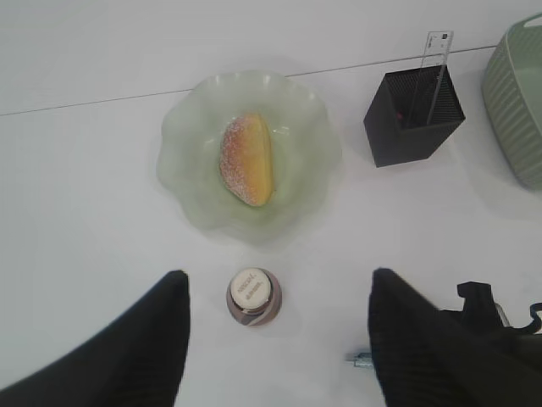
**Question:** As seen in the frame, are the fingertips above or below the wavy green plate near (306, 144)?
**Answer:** Below

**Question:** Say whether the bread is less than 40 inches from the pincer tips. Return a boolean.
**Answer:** True

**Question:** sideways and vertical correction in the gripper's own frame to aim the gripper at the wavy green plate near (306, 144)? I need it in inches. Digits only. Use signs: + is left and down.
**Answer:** -1.6, 2.6

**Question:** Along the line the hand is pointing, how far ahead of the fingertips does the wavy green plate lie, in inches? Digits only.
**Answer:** 16.6

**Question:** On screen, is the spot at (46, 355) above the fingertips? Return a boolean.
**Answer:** False

